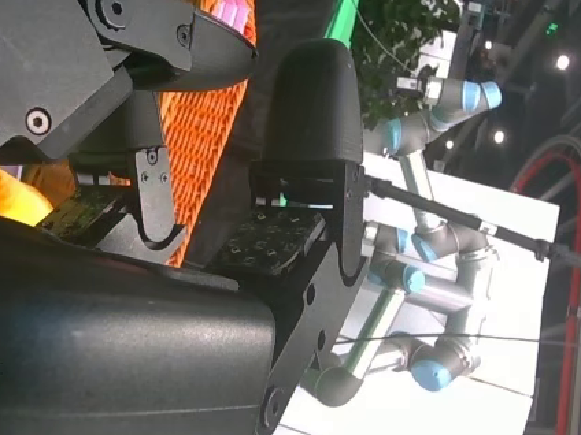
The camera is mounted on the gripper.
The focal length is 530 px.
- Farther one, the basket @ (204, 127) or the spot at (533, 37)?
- the spot at (533, 37)
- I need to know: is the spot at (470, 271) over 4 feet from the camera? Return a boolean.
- true
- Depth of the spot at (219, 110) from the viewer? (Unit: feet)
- around 1.8 feet
